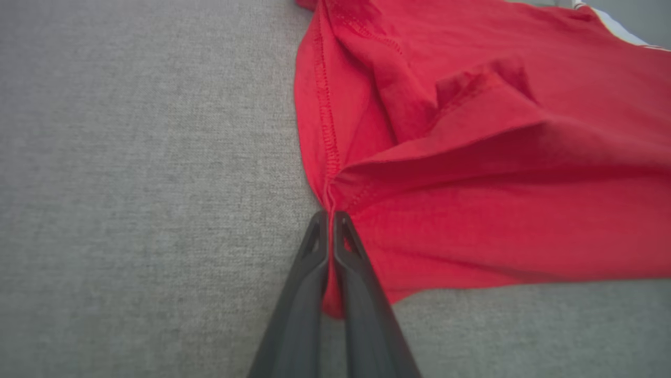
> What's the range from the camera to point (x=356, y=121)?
12.9 centimeters
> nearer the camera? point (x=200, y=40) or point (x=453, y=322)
Point (x=453, y=322)
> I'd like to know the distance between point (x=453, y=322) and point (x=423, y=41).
16.5 centimeters
